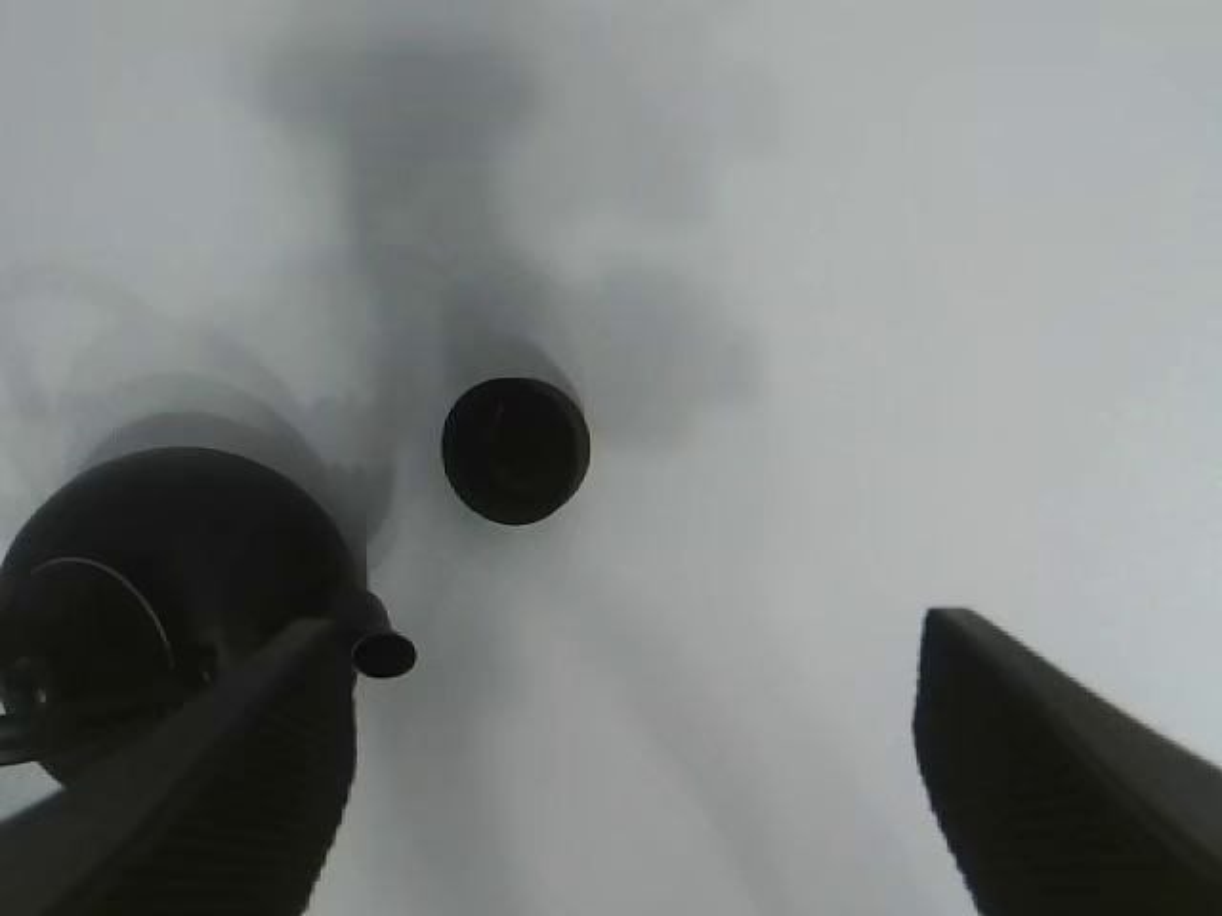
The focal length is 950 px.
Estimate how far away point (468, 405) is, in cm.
32.3
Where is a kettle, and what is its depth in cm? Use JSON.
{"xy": [174, 592], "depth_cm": 27.6}
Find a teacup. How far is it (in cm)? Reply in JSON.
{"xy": [514, 447], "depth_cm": 32.4}
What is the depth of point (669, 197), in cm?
32.1
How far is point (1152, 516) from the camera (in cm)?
29.3
